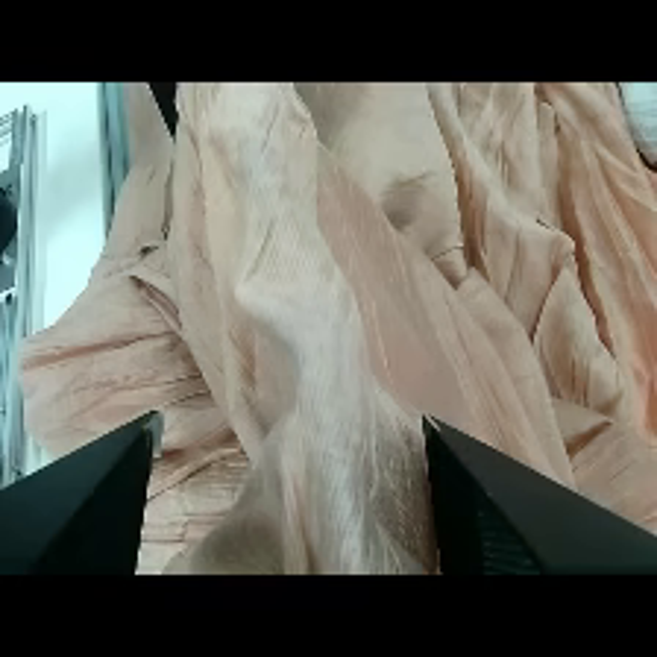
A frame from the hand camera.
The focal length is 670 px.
| real distance point (30, 151) to point (36, 250) (metres) | 0.17 |
| point (488, 268) or point (36, 250) farther away | point (36, 250) |
| line length point (488, 268) to point (544, 218) (metres) | 0.06 |
| point (98, 265) camera depth (metres) | 0.57 |
